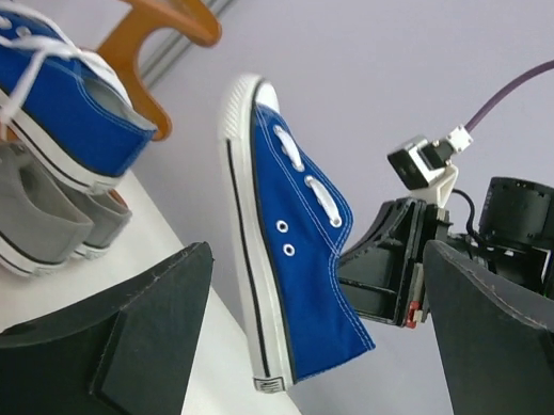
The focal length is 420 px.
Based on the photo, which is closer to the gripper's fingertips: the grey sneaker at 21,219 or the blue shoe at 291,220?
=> the blue shoe
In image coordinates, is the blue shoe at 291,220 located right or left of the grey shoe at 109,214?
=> right
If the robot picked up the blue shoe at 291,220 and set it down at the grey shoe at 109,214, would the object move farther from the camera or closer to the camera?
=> farther
